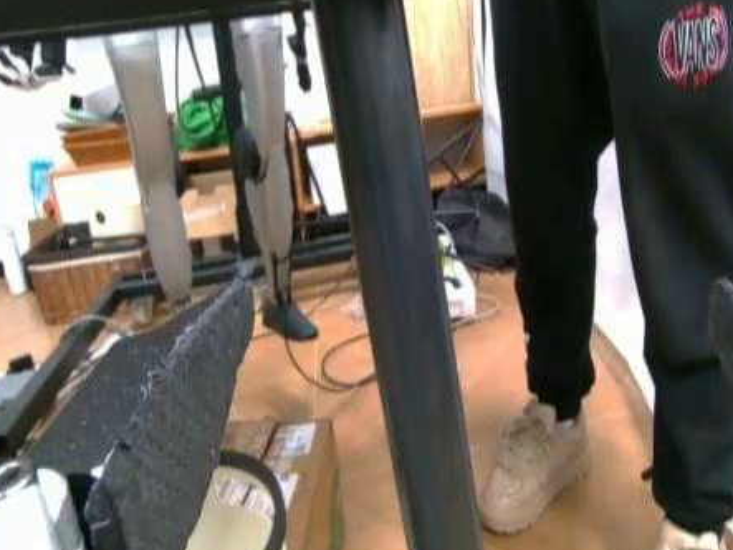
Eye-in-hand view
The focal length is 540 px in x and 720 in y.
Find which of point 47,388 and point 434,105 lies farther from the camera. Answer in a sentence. Between point 47,388 and point 434,105, the greater distance from the camera belongs to point 434,105.
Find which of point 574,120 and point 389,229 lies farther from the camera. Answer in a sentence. Between point 574,120 and point 389,229, the greater distance from the camera belongs to point 574,120.
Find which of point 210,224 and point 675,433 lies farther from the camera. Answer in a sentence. Between point 210,224 and point 675,433, the greater distance from the camera belongs to point 210,224.
